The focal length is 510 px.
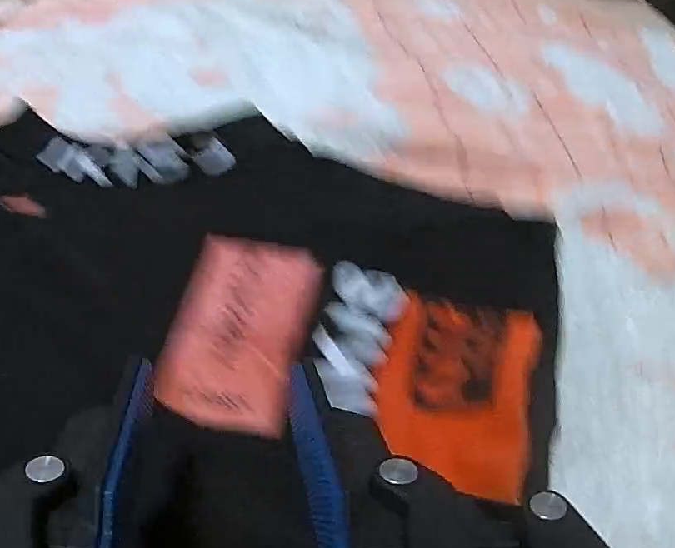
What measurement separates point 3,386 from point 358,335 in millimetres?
120

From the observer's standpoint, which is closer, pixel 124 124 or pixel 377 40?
pixel 124 124

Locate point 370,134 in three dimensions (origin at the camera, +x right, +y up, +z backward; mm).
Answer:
(20, 76, -273)

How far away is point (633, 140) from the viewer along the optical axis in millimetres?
308

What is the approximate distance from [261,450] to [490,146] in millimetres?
214

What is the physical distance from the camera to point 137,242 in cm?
19.3

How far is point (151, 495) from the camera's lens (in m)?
0.125

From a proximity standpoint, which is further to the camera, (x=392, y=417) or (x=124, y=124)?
(x=124, y=124)

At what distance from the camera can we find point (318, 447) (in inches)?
3.56

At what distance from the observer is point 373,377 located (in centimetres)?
15.6

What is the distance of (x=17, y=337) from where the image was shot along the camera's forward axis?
0.513 feet

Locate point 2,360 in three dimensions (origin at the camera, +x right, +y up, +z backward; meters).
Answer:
(-0.114, -0.032, -0.148)

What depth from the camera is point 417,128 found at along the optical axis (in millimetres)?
282

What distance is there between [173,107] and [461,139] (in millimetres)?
171

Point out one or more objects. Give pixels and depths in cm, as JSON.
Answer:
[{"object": "peach-and-white blanket", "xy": [642, 281], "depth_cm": 21.8}]

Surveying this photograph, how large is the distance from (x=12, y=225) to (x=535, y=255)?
0.222 m

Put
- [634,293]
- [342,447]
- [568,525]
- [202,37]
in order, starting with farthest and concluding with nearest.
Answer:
1. [202,37]
2. [634,293]
3. [342,447]
4. [568,525]

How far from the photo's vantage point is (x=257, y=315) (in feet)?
0.571
